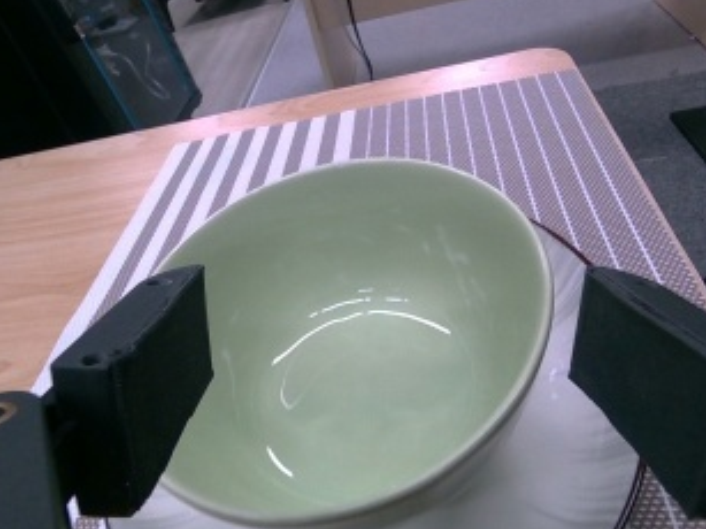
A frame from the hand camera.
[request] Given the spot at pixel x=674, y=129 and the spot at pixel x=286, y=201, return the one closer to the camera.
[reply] The spot at pixel x=286, y=201.
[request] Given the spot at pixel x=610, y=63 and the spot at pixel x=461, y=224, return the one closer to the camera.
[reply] The spot at pixel x=461, y=224.
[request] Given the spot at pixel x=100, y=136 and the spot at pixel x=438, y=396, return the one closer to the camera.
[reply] The spot at pixel x=438, y=396.
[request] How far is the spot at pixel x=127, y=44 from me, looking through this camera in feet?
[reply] 5.3 ft.
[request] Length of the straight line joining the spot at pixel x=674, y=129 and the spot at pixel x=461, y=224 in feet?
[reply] 4.6 ft.
